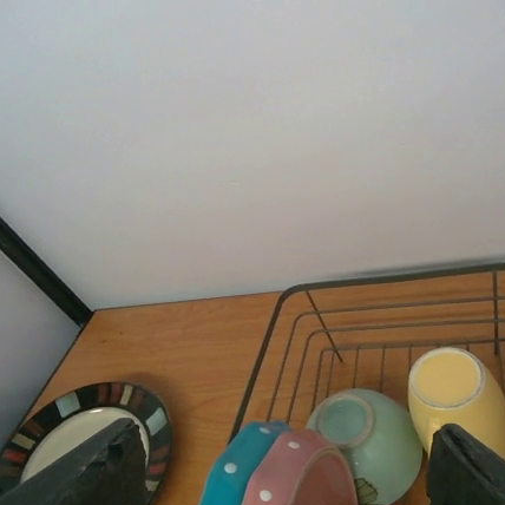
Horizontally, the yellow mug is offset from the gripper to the right.
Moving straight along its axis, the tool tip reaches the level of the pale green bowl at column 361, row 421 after 24 cm.
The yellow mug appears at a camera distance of 35 cm.
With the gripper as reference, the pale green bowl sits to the right.
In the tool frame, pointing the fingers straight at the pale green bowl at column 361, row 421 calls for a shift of 7 cm right and 23 cm down.
